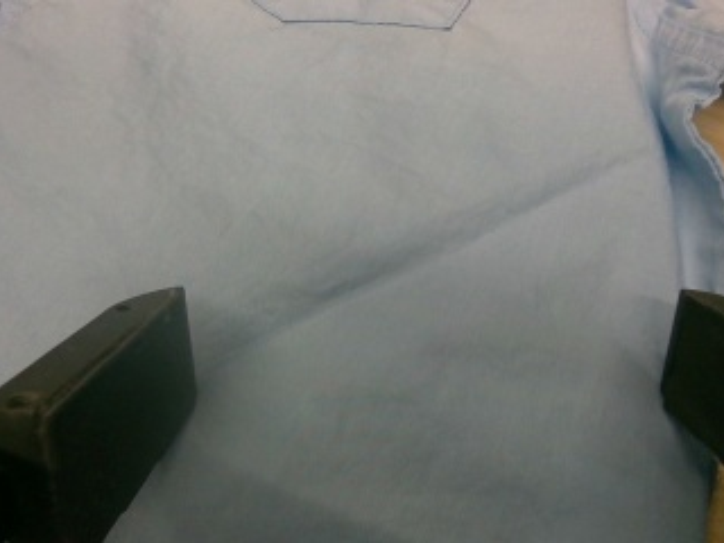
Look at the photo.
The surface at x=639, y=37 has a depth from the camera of 13.9 centimetres.
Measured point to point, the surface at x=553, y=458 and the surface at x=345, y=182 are 7.4 centimetres apart.
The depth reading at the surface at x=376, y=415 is 9.4 centimetres.
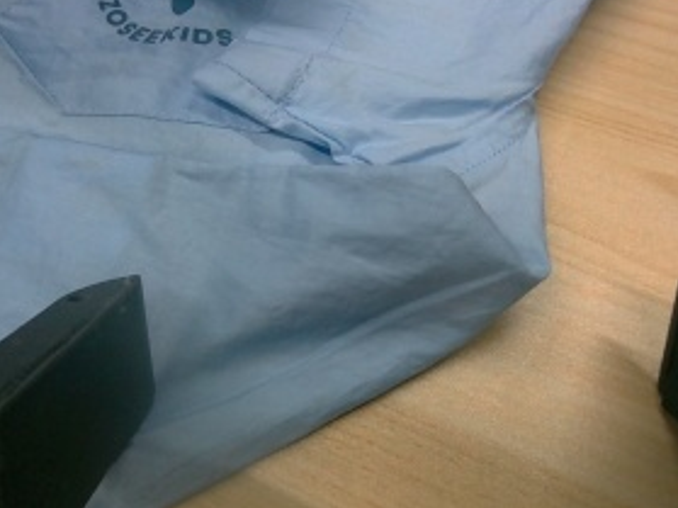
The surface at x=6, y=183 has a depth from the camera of 10.5 centimetres.
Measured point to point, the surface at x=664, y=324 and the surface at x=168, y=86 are 11.3 centimetres apart.
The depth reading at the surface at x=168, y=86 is 11.6 centimetres.
